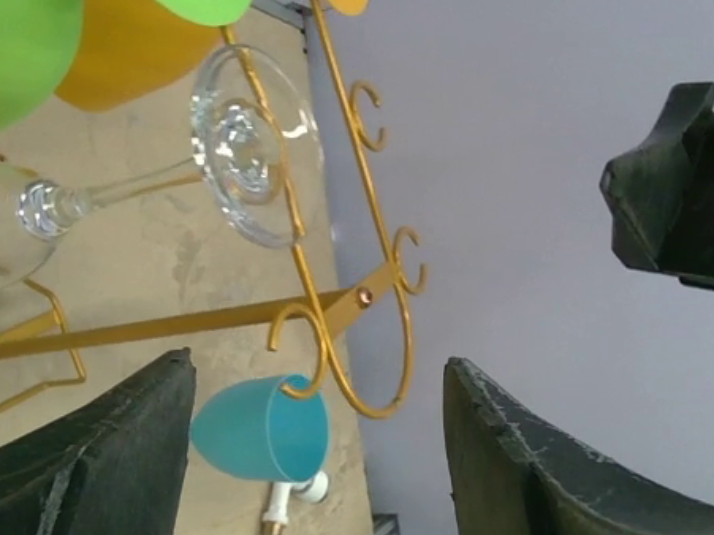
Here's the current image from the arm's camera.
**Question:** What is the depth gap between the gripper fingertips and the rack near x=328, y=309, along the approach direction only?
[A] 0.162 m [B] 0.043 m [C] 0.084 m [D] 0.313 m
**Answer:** C

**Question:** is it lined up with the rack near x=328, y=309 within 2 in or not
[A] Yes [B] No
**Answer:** B

